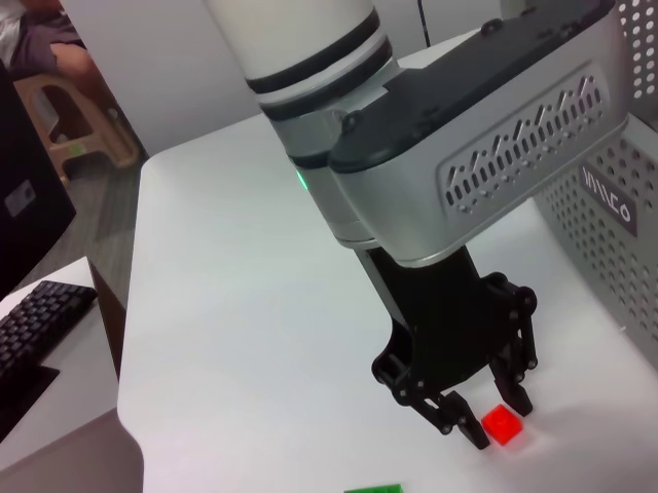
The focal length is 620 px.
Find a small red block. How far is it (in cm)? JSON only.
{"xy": [501, 423], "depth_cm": 34.7}
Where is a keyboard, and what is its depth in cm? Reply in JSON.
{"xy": [51, 310], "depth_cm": 90.8}
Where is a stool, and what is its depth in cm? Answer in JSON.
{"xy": [110, 139], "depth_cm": 247.4}
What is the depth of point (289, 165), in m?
0.65
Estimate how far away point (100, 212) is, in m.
2.33
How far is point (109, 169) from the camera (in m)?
2.58
